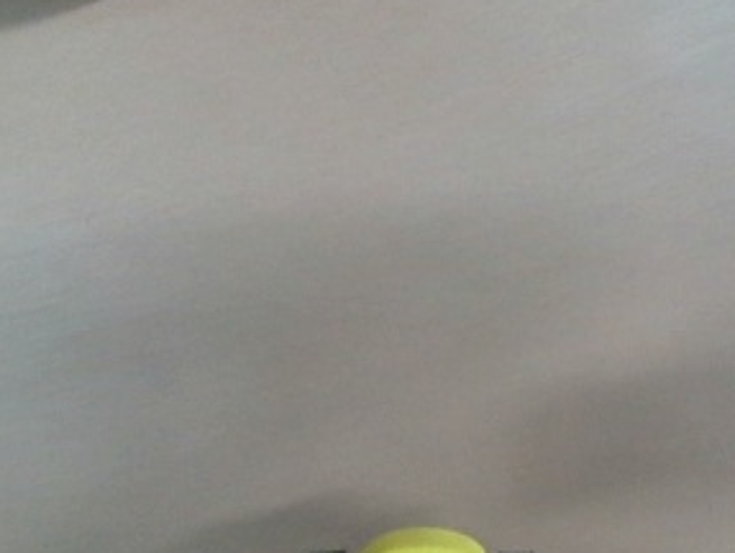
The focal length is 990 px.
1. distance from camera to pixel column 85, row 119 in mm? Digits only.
216
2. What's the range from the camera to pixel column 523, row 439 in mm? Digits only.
211
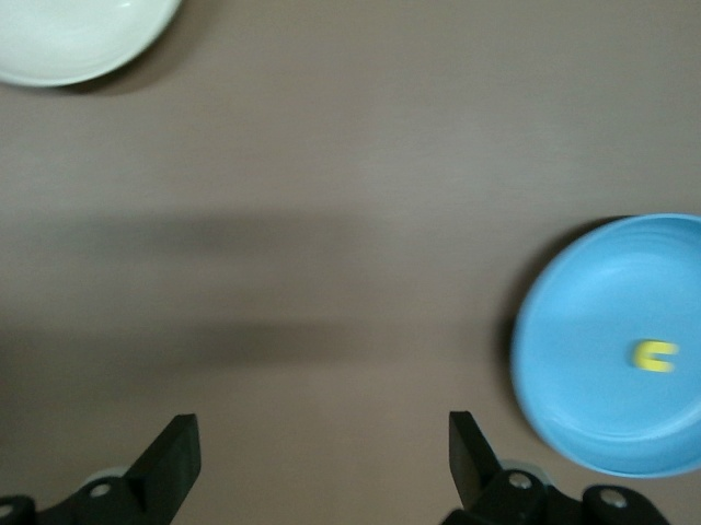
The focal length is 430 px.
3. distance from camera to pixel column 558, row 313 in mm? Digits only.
314
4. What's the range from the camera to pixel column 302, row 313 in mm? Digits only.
317
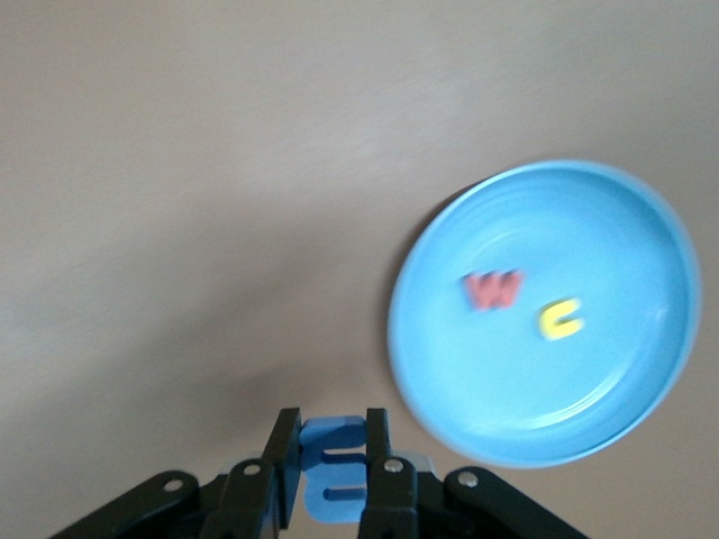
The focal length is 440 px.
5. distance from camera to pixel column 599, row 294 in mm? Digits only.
288
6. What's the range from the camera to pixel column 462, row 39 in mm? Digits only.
257
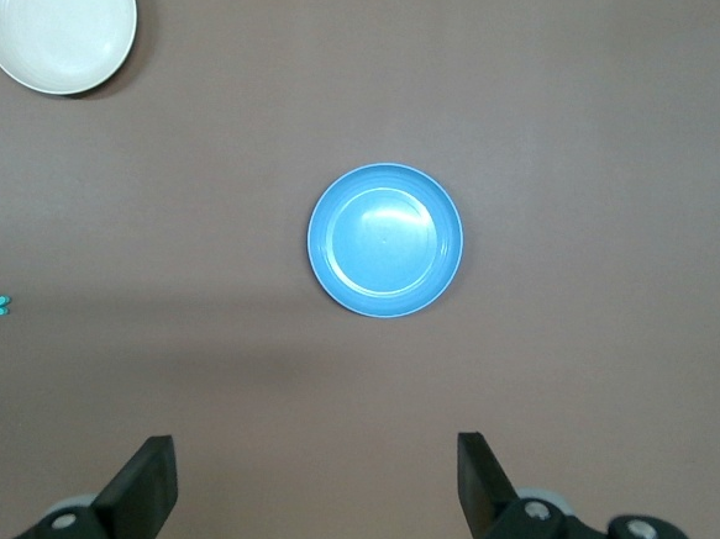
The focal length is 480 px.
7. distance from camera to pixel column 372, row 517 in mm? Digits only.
657
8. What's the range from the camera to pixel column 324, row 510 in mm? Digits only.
655
